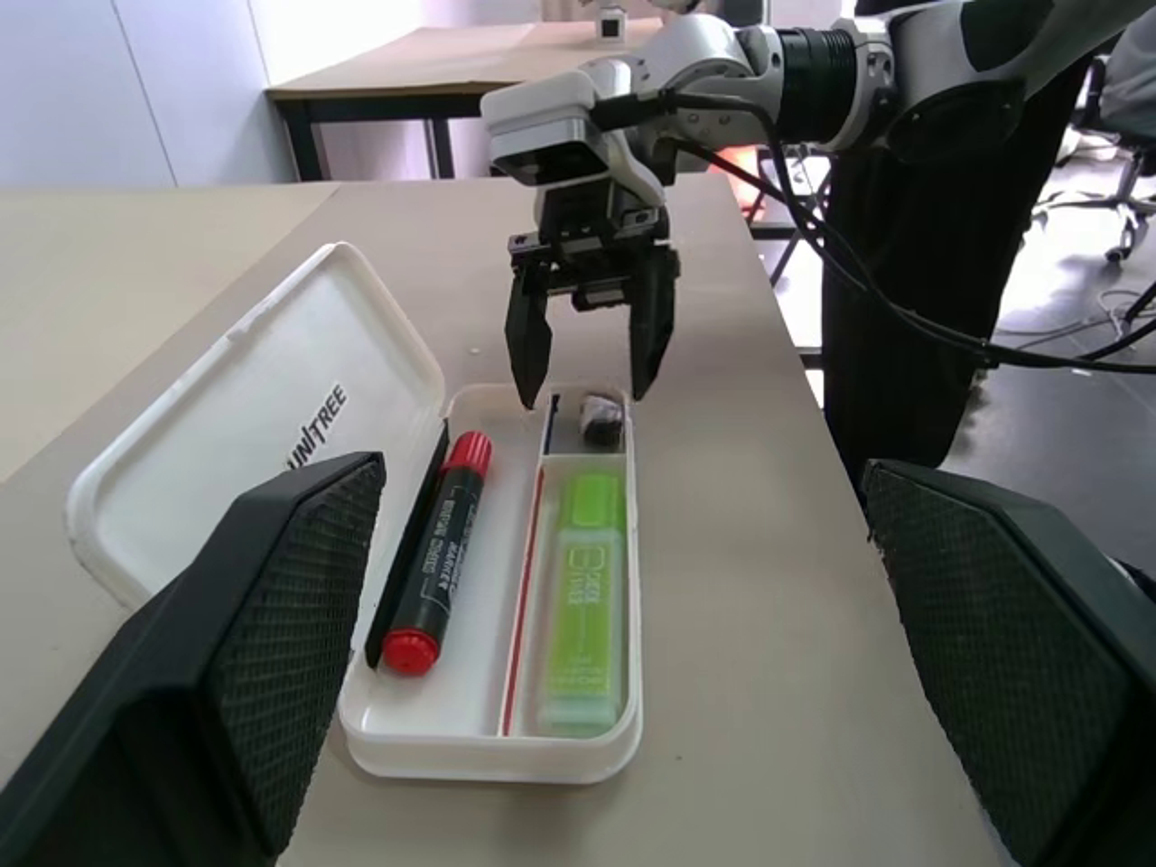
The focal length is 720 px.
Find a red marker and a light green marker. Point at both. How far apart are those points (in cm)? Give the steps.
Red marker: at (438, 548), depth: about 26.1 cm
Light green marker: at (586, 596), depth: about 24.6 cm
Offset across the image: about 5.6 cm
Depth offset = 26.1 - 24.6 = 1.5 cm
Straight-line distance = sqrt(offset across the image^2 + depth offset^2) = sqrt(5.6^2 + 1.5^2) = 5.8 cm
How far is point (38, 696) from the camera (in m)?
0.23
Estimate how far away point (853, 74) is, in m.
0.36
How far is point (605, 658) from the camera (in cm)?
22.7
